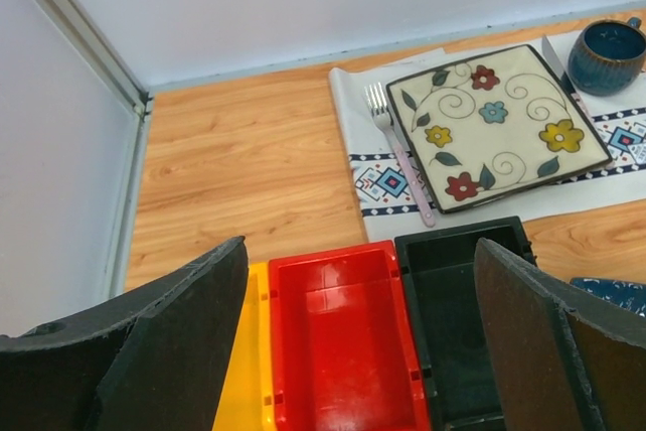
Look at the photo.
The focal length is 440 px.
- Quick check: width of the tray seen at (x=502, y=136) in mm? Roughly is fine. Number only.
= 212
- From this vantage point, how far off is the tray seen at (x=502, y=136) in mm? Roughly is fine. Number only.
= 534
